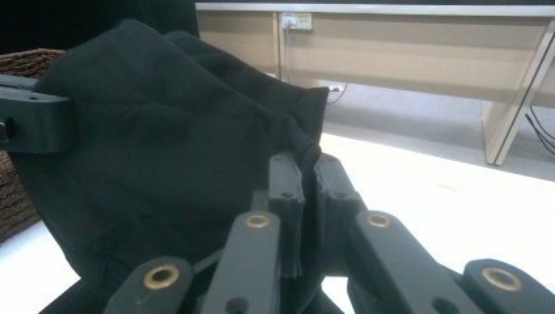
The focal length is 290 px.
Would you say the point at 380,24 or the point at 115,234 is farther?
the point at 380,24

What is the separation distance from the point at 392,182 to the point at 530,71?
1.283 meters

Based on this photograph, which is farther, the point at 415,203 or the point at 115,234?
the point at 415,203

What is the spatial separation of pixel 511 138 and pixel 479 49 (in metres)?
0.448

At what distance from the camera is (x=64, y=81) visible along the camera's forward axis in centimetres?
9.7

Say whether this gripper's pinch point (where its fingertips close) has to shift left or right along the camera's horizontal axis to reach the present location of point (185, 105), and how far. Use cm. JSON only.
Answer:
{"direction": "left", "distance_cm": 4.7}

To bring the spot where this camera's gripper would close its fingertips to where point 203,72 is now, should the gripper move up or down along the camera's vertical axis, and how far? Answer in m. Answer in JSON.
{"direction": "up", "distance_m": 0.043}

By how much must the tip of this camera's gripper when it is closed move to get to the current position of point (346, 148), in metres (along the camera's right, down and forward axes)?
(0.093, -0.020, 0.310)

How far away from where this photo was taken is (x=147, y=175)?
114mm

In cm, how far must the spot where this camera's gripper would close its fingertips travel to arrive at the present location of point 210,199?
3.8

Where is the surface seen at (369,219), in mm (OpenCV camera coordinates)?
(23, 15, 70)

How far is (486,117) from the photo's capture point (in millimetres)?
1715

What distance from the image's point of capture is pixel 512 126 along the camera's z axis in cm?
128.9

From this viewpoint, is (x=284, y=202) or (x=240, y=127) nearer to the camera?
(x=284, y=202)

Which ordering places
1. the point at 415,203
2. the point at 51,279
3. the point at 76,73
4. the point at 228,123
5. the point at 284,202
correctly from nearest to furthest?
the point at 284,202 → the point at 76,73 → the point at 228,123 → the point at 51,279 → the point at 415,203

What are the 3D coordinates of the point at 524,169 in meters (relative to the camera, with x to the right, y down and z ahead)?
(1.182, 0.058, 1.352)

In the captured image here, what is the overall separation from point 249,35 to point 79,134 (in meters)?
1.733

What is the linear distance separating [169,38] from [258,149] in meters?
0.066

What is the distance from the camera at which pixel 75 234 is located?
0.117 m

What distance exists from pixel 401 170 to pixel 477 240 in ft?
0.433

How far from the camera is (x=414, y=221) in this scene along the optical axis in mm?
273

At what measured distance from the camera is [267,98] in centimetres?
13.2

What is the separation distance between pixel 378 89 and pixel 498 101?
109.0 centimetres

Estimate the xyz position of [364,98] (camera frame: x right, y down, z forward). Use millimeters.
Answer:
(665, -447, 2170)

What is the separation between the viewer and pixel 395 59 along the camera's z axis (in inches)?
54.73

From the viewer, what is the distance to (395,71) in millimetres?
1419

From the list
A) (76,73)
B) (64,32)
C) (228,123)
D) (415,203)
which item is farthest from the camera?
(64,32)
